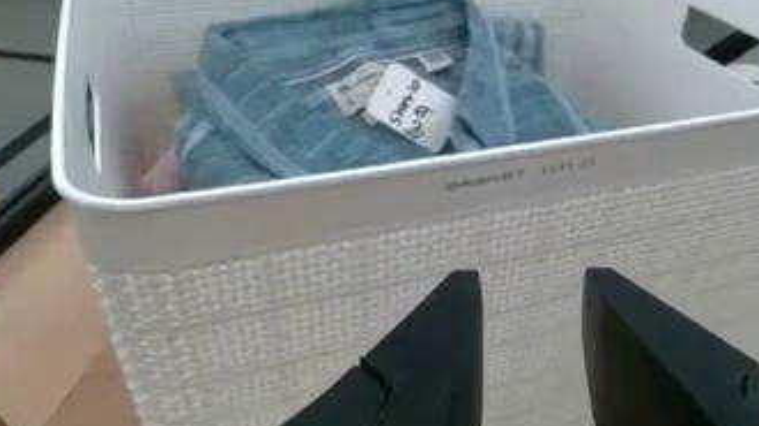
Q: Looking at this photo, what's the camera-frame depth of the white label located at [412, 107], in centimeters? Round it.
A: Somewhere near 42 centimeters.
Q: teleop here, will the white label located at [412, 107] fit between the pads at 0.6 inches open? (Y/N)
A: N.
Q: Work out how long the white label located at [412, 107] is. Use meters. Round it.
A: I make the white label located at [412, 107] about 0.05 meters.
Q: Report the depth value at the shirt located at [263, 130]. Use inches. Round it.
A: Looks like 15 inches.
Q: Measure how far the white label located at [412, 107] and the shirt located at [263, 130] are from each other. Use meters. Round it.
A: 0.09 meters
